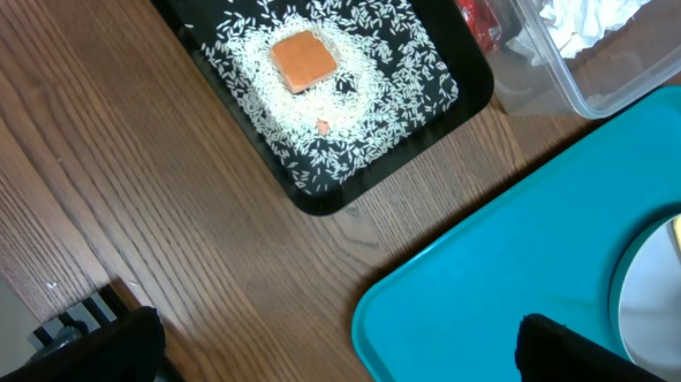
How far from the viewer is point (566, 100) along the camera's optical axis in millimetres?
250

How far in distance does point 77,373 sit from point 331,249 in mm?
266

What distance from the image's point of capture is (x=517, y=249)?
35.8 cm

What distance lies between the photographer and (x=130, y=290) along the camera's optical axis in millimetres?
301

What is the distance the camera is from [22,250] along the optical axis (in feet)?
0.936

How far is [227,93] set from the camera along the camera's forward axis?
0.297m

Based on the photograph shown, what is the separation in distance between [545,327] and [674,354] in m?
0.462

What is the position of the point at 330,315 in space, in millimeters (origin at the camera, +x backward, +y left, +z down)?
(-333, 9, 112)

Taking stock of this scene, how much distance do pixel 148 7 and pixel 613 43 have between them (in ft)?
1.364

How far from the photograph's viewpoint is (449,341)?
354mm

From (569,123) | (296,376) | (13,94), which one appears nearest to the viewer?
(13,94)

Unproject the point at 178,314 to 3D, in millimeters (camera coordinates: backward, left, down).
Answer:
(-309, 136, 103)

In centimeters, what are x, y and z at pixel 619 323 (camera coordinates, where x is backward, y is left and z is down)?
(-36.6, -27.8, 13.2)

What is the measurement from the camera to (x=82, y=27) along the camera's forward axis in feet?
0.914

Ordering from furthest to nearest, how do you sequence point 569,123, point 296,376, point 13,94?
point 569,123, point 296,376, point 13,94

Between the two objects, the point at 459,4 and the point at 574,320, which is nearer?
the point at 459,4

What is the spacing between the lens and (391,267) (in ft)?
1.111

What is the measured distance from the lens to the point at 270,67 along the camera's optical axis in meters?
0.300

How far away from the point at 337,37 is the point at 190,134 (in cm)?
14.2

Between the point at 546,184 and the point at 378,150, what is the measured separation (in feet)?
0.562

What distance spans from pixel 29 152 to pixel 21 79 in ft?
0.175

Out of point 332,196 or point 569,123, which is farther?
point 569,123
